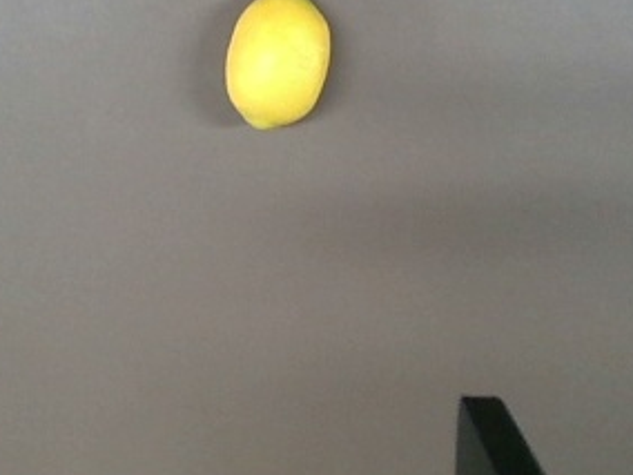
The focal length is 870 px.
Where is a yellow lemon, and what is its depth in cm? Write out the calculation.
Position in the image: (279, 56)
Edge pixels: (228, 48), (329, 64)
Size in pixels = √((329 − 228)² + (64 − 48)²) = 102 px
Real size ≈ 6.2 cm
Depth = focal length × real size ÷ size in pixels = 870 × 6.2 ÷ 102 = 52.9 cm
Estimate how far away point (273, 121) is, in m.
0.534
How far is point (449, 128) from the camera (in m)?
0.587
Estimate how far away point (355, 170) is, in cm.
58.7
